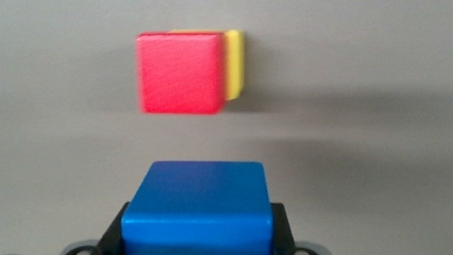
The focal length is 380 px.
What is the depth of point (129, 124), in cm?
33.3
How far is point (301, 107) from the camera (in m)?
0.313
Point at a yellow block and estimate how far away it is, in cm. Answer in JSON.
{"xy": [233, 37], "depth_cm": 26.5}
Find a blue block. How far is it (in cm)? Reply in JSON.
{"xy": [196, 221], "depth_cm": 12.6}
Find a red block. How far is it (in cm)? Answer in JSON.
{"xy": [180, 63], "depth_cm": 21.9}
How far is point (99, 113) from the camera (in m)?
0.335
